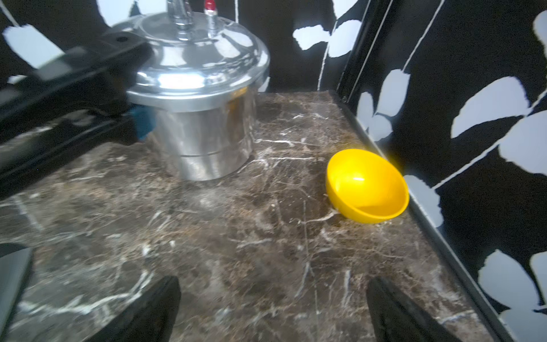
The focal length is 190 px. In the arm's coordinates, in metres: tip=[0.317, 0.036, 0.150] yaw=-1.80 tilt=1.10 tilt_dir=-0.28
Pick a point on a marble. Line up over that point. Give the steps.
Marble: pixel (274, 265)
Spot straight below the gripper: (258, 307)
Error right in the picture ~ 0.019 m
Error up in the picture ~ 0.042 m
Picture right, in the arm's axes = (cos(yaw), sin(yaw)) = (cos(-1.80), sin(-1.80)) = (-0.227, -0.974)
Picture up, in the arm's axes = (-sin(yaw), cos(yaw)) = (0.974, -0.227)
Move = error right * picture right + error up * picture up = 0.019 * (-0.227, -0.974) + 0.042 * (0.974, -0.227) = (0.037, -0.028) m
Target = tip + move = (0.317, 0.036) + (0.037, -0.028) = (0.354, 0.008) m
Length of the move = sqrt(0.037**2 + (-0.028)**2) = 0.046 m
Lined up to begin with (within 0.02 m)? 0.046 >= 0.02, so no
